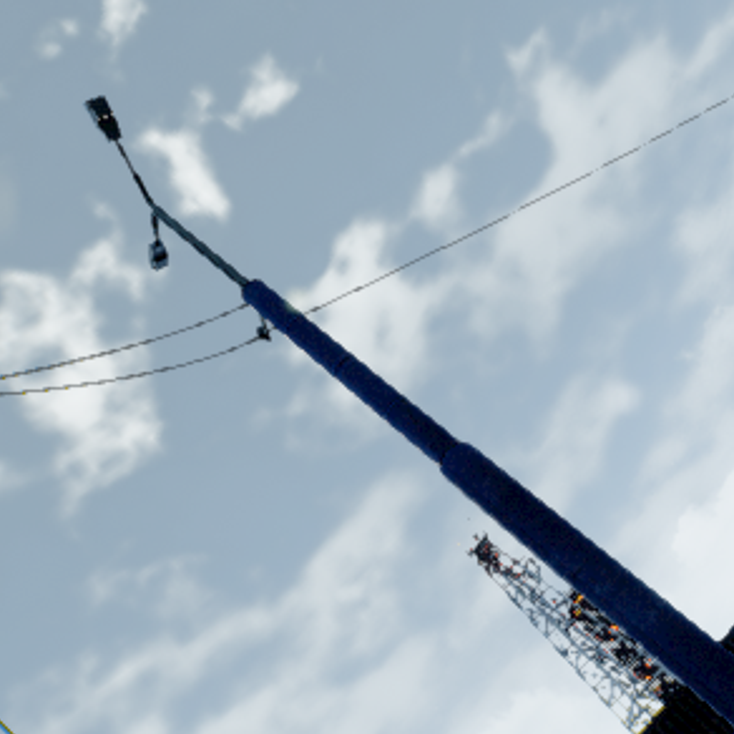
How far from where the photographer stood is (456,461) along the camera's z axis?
5.48 meters

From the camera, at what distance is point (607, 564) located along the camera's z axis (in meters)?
4.75

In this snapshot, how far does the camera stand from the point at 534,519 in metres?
5.04

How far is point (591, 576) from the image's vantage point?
15.5 feet

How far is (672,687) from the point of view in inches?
2583
